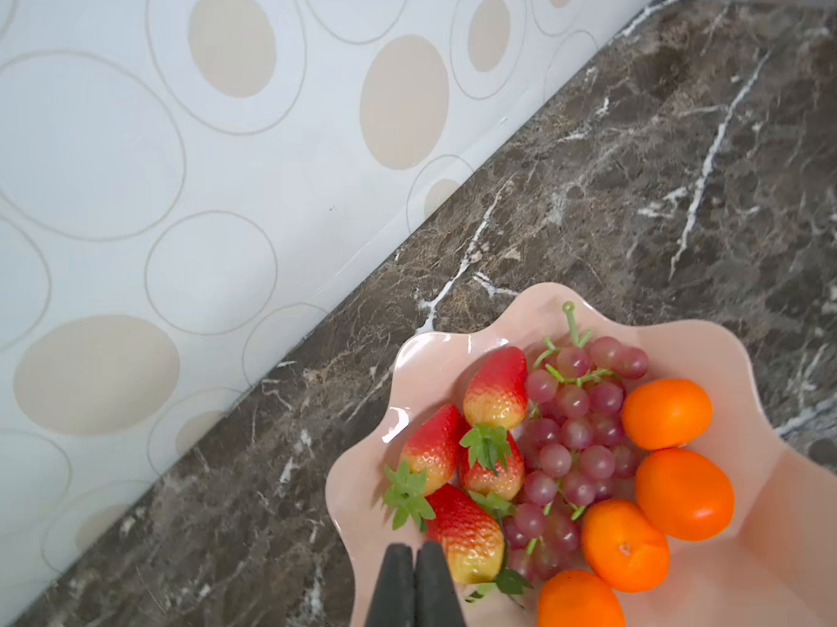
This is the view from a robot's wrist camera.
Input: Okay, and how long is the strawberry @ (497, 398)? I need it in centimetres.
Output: 7.2cm
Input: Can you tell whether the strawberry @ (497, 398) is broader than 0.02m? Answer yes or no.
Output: yes
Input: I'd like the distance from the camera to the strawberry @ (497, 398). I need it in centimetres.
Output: 23.9cm
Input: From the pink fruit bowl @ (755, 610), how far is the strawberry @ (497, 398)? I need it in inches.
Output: 5.8in
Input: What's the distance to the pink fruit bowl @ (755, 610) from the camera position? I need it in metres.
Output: 0.188m
